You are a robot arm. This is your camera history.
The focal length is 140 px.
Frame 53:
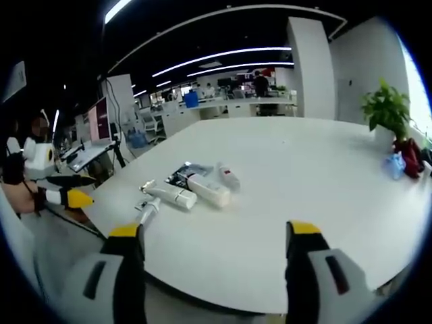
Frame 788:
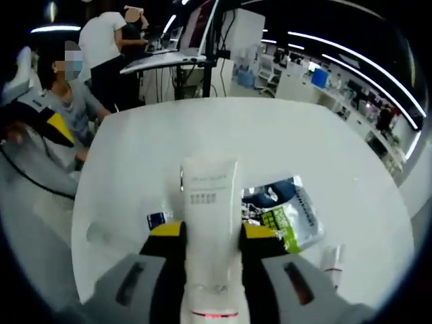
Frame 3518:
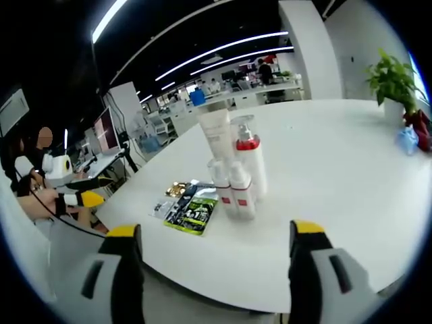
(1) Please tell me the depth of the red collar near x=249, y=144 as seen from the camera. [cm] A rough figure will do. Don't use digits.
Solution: Twenty-two centimetres
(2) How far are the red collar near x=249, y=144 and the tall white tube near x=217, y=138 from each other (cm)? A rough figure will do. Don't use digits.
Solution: Six centimetres
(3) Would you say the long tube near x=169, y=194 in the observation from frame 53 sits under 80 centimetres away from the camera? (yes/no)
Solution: Yes
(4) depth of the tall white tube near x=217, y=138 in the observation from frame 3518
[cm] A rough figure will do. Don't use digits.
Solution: Twenty-four centimetres
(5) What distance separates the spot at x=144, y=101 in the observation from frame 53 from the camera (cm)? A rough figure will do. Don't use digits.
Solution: Four hundred eighty-six centimetres
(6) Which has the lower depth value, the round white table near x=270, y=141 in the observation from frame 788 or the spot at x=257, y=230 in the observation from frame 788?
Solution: The spot at x=257, y=230 in the observation from frame 788
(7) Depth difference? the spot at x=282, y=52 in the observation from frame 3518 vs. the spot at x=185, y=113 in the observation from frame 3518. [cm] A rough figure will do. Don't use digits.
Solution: Eighty-one centimetres
